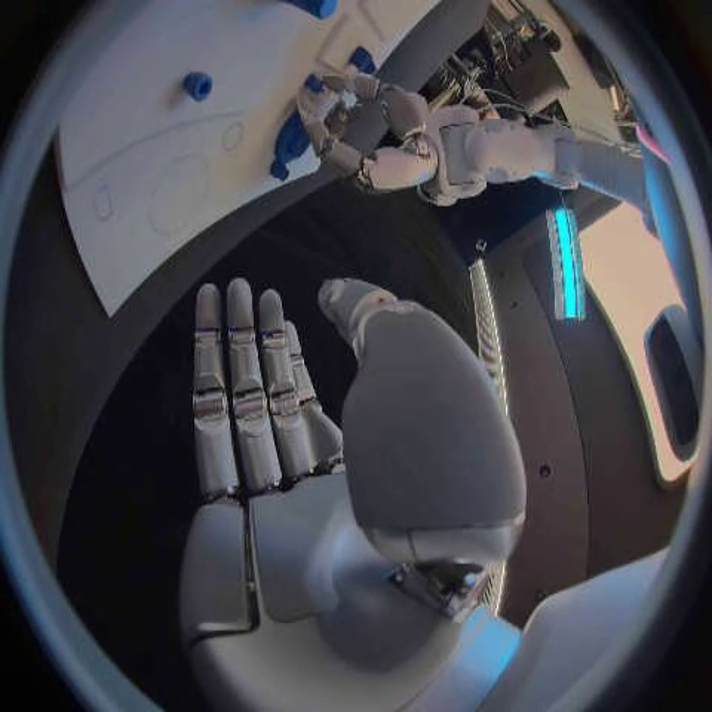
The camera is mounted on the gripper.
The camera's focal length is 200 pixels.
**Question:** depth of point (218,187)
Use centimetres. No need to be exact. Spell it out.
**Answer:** Fifteen centimetres.

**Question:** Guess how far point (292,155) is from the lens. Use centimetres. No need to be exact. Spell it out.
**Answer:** Twenty centimetres.

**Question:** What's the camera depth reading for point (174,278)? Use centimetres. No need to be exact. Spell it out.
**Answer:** Eighteen centimetres.

